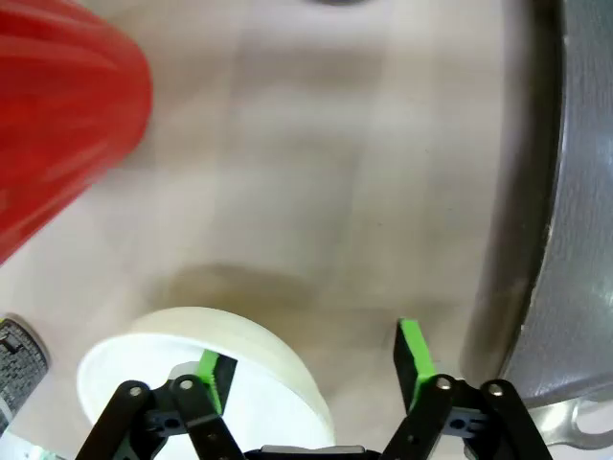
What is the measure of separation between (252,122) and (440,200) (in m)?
0.08

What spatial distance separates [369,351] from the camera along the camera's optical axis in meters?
0.16

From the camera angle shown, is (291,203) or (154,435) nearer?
(154,435)

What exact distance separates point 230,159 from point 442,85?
0.278 feet

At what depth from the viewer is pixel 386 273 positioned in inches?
5.63

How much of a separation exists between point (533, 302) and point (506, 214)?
4.8 cm

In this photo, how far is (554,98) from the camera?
10.9 centimetres

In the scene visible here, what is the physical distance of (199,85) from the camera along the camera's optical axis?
117 millimetres

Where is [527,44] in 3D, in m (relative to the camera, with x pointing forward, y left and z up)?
(0.102, -0.087, 0.076)

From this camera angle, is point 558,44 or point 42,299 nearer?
point 558,44

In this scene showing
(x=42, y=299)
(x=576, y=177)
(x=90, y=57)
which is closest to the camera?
(x=90, y=57)

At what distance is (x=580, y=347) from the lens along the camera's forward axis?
152 mm

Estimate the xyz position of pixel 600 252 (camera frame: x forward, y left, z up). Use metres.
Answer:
(0.129, -0.146, -0.007)

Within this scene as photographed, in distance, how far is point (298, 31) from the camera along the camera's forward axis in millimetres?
109

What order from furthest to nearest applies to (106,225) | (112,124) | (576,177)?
(106,225), (576,177), (112,124)

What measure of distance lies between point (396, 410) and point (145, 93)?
198mm

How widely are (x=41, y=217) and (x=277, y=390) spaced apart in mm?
117

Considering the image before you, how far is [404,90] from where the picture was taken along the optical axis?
11.5 centimetres

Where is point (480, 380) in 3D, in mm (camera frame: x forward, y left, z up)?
(164, -95, -79)

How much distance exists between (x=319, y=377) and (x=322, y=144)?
4.47 inches

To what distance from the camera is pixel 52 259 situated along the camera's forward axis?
151 mm

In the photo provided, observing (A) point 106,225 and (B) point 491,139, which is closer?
(B) point 491,139

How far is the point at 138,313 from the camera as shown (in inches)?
6.27
